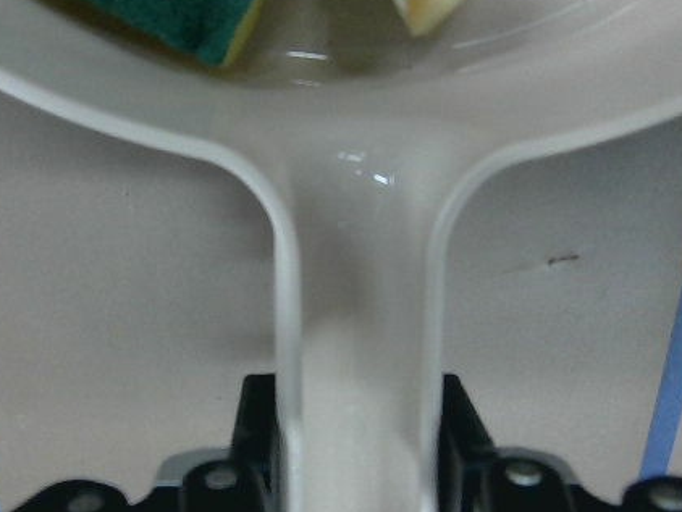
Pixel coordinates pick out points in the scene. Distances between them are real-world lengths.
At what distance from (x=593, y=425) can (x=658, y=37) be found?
0.14 meters

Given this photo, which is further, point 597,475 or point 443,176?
point 597,475

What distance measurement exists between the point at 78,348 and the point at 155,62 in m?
0.10

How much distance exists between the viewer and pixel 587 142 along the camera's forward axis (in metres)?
0.13

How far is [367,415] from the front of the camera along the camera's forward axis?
14.8 centimetres

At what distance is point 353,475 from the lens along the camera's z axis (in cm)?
14.9

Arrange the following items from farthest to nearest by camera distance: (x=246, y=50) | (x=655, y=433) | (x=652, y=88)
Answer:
(x=655, y=433) > (x=246, y=50) > (x=652, y=88)

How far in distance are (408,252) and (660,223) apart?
11.5cm

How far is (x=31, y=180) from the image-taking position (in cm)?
20.7

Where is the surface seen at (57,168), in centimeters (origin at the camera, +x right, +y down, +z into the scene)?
(-8.0, -2.5, 20.7)

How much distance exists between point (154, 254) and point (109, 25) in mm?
76

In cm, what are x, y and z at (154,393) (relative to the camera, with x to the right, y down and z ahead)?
(-5.9, 4.3, 23.3)

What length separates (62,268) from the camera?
21.7 centimetres

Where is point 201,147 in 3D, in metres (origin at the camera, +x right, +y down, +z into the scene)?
(-0.025, -0.019, 0.132)

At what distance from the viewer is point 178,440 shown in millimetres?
239

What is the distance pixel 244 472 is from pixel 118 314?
0.430 ft

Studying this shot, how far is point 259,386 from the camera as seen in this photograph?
5.59 inches

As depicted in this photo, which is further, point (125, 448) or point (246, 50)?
point (125, 448)

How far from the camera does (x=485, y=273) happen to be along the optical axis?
0.749ft

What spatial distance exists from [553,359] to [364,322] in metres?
0.11

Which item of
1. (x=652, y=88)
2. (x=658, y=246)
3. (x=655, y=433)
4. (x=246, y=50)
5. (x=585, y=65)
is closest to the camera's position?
(x=652, y=88)

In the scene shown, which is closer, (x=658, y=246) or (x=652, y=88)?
(x=652, y=88)

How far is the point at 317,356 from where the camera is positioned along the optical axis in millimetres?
147
